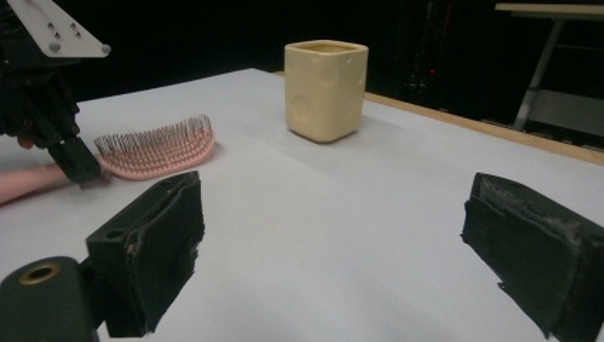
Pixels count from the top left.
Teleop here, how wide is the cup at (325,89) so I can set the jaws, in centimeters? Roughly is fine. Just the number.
10
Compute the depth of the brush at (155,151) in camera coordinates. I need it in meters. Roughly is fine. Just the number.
0.34
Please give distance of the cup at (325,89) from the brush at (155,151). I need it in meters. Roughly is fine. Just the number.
0.20
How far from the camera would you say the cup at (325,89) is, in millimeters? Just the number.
345
